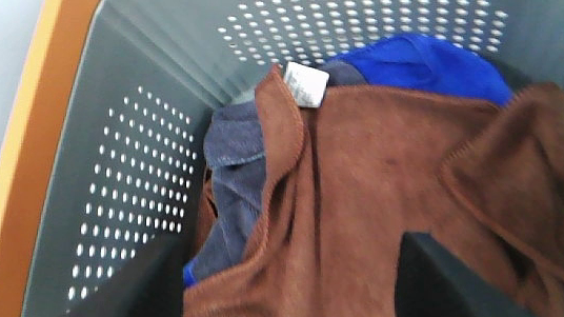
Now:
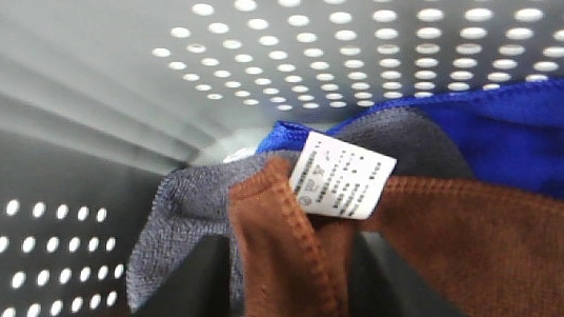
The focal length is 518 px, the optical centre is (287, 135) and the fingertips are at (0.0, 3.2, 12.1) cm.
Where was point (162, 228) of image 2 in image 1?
[220, 123]
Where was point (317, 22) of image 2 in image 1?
[288, 10]
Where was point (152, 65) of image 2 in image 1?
[216, 37]
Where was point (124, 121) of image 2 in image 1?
[200, 71]
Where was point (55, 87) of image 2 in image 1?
[174, 45]
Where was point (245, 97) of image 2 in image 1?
[258, 59]
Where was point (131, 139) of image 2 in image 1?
[202, 84]
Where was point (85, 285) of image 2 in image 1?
[181, 155]
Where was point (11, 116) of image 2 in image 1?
[154, 53]
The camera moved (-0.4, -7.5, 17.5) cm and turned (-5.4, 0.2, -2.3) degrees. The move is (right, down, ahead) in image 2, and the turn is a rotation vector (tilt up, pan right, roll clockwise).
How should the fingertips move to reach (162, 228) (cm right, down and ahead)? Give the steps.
In image 1: (220, 123)
Lens distortion: small
Without the rotation = (220, 123) rotated by (5.4, -0.2, 2.3) degrees = (219, 71)
Shift in y = 71 - 228 = -157 px
Pixels from centre = 71 - 135 = -64 px
Depth = (focal length × move down - pixels from centre × move ahead) / shift = (518 × (-7.5) - (-64) × 17.5) / (-157) = (-3885 - (-1120)) / (-157) = -2765 / (-157) = 17.6 cm
Right of the camera = (x - centre x) × depth / focal length = (162 - 287) × 17.6 / 518 = -4.2 cm
Down from the camera = (y - centre y) × depth / focal length = (228 - 135) × 17.6 / 518 = 3.2 cm
Offset = (right, down, depth) - fingertips = (-4.2, 3.2, 17.6) - (0.0, 3.2, 12.1) = (-4.2, 0.0, 5.5) cm
Would closing now pinch that exact spot? no
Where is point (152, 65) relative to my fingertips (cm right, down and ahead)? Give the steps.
In image 1: (216, 37)
Lens distortion: small
Without the rotation = (216, 37) rotated by (5.4, -0.2, 2.3) degrees = (218, -18)
Shift in y = -18 - 65 = -83 px
Pixels from centre = -18 - 135 = -153 px
Depth = (focal length × move down - pixels from centre × move ahead) / shift = (518 × (-7.5) - (-153) × 17.5) / (-83) = (-3885 - (-2677.5)) / (-83) = -1207.5 / (-83) = 14.5 cm
Right of the camera = (x - centre x) × depth / focal length = (152 - 287) × 14.5 / 518 = -3.8 cm
Down from the camera = (y - centre y) × depth / focal length = (65 - 135) × 14.5 / 518 = -2.0 cm
Offset = (right, down, depth) - fingertips = (-3.8, -2.0, 14.5) - (0.0, 3.2, 12.1) = (-3.8, -5.2, 2.4) cm
Would closing now pinch that exact spot? no
